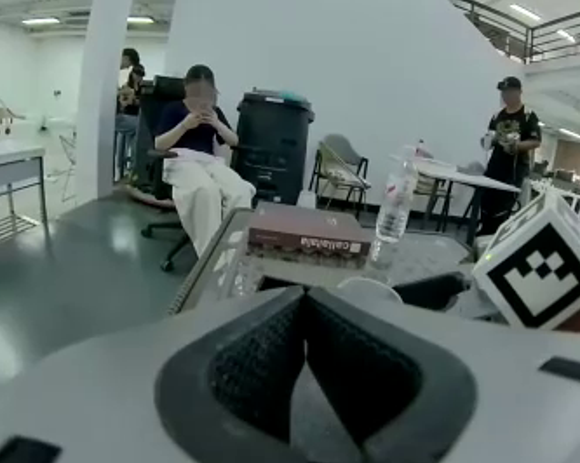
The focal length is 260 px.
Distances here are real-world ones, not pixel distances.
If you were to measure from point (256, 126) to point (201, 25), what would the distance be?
1487 millimetres

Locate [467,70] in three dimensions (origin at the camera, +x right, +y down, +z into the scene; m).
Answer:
(2.001, -1.678, 2.179)

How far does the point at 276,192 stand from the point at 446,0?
277.8cm

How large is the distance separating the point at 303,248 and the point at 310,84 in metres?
2.32

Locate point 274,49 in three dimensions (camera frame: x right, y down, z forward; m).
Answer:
(-0.169, -1.766, 2.157)

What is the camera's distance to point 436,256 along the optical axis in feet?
1.95

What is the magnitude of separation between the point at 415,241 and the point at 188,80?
1.46 meters

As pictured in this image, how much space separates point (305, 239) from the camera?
20.24 inches

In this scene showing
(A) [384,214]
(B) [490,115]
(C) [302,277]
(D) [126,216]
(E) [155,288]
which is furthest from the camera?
(B) [490,115]

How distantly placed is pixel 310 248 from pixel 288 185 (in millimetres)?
1501

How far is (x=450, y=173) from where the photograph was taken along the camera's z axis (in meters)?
1.35

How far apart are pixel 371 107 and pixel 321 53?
0.76 metres

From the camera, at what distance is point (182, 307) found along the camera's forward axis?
1.083ft

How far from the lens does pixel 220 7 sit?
197.0 cm

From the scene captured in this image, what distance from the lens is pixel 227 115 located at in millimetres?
2443

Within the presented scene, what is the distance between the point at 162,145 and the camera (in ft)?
4.52

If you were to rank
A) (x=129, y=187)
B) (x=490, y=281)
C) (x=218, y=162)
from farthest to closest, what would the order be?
1. (x=129, y=187)
2. (x=218, y=162)
3. (x=490, y=281)

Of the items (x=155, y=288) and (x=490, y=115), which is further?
(x=490, y=115)

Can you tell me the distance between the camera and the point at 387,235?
2.022ft

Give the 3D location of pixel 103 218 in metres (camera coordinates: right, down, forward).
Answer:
(-1.335, -0.034, 1.696)

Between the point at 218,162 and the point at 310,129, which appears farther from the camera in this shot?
the point at 310,129

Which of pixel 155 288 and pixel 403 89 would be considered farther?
pixel 403 89

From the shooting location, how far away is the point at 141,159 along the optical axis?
6.286 feet
